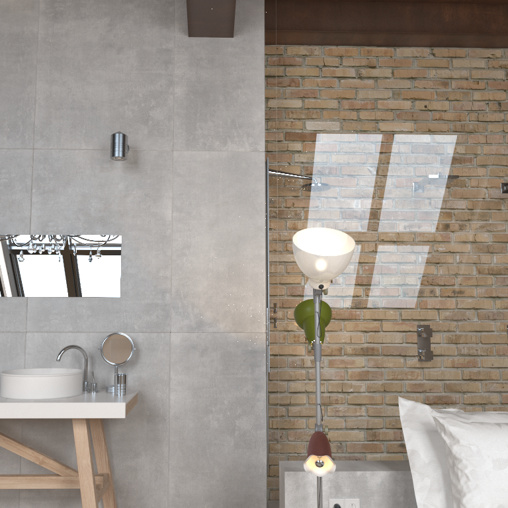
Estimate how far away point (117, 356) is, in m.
3.353
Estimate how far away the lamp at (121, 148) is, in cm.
355.7
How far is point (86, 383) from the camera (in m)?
3.316
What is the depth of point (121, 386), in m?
3.204
